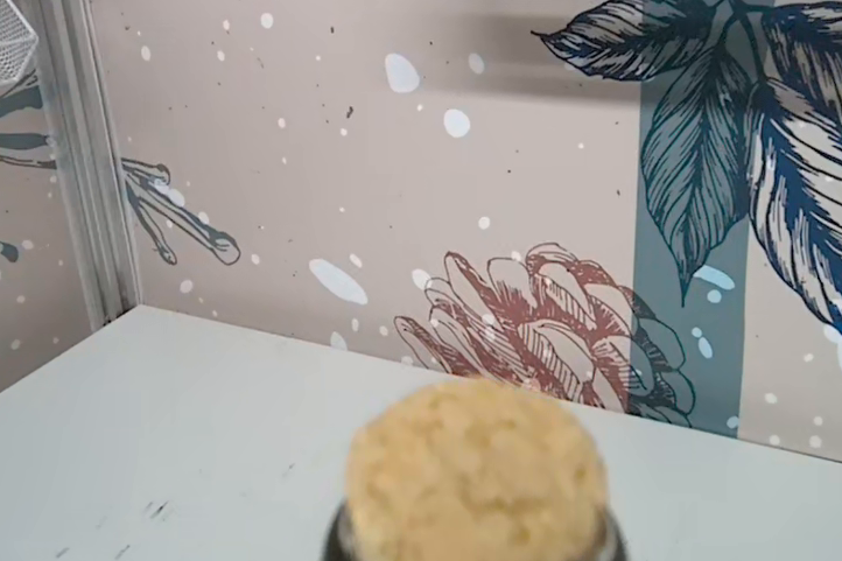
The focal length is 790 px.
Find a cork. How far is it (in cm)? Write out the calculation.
Position in the image: (472, 502)
Opposite edges: (345, 521), (609, 498)
Span in the image = sqrt((609 - 345)^2 + (521 - 498)^2) = 265 px
Real span: about 2.2 cm
Depth = focal length * real span / span in the image = 790 * 2.2 / 265 = 6.6 cm
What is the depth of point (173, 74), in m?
0.75
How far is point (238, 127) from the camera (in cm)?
73.7
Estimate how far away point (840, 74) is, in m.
0.53
